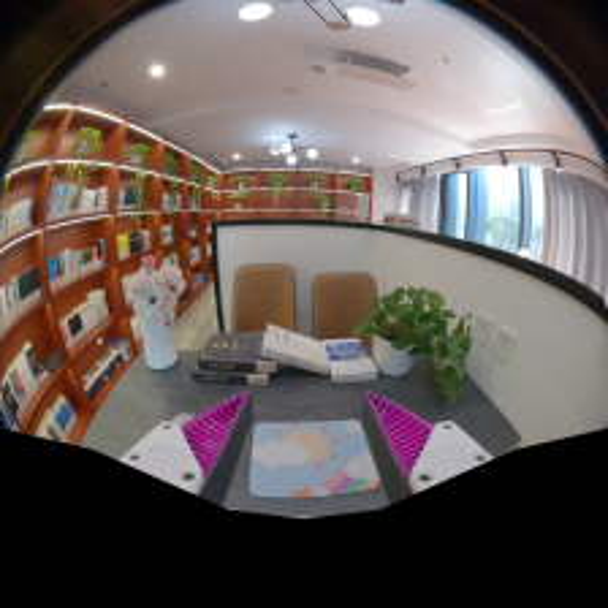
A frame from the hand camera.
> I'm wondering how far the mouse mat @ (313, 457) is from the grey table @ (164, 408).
0.407 metres
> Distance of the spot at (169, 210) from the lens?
2.430 metres
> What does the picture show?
A fisheye view from a gripper with purple ribbed fingers over a desk holding books, a leafy plant, flowers in a white vase and a colourful mat, with bookshelves and chairs behind.
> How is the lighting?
Bright and even
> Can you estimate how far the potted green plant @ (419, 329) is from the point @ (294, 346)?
0.367 metres
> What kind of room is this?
A library or study-like room
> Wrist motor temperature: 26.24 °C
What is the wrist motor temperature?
The wrist motor temperature is 26.24 °C.
